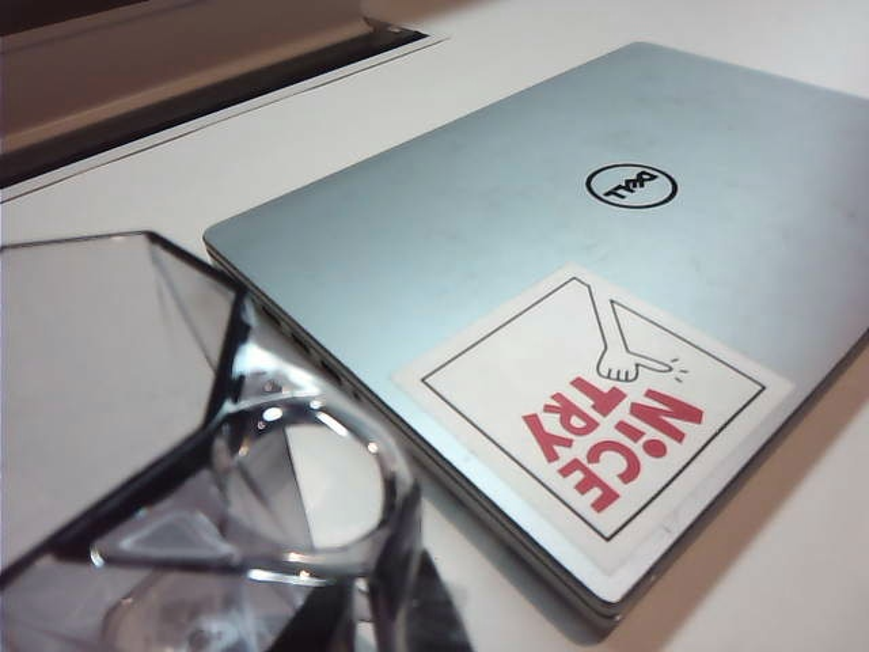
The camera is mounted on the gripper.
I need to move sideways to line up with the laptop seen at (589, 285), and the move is 6.2 centimetres right.
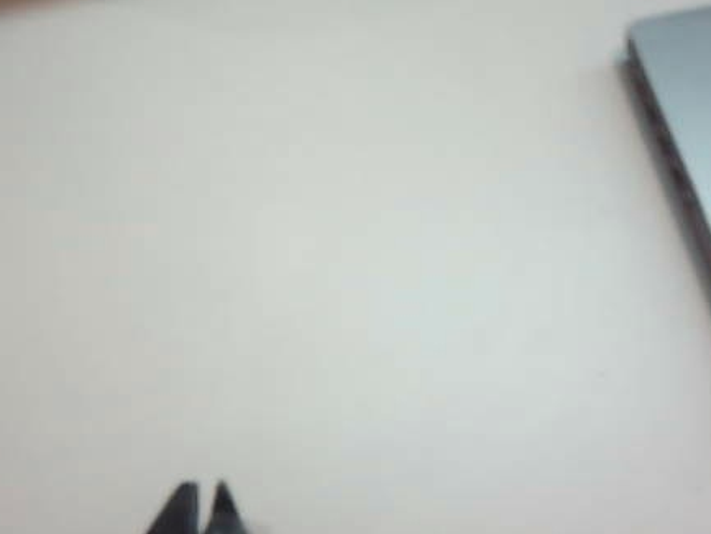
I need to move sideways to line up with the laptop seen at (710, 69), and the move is 21.5 centimetres right.
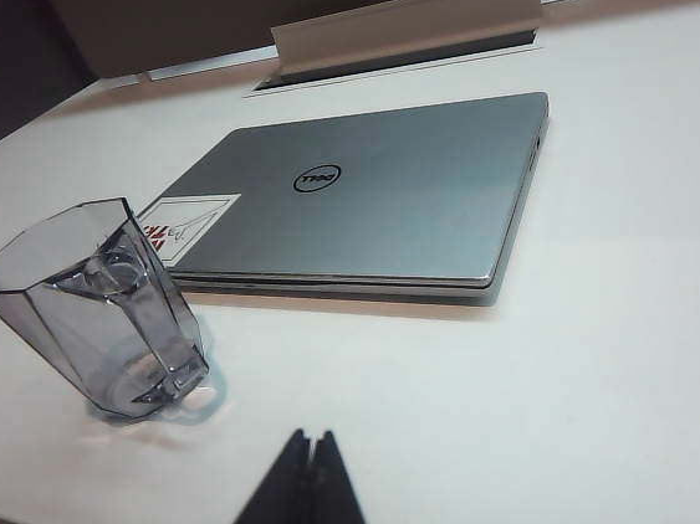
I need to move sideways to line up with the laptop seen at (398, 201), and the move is 2.4 centimetres right.
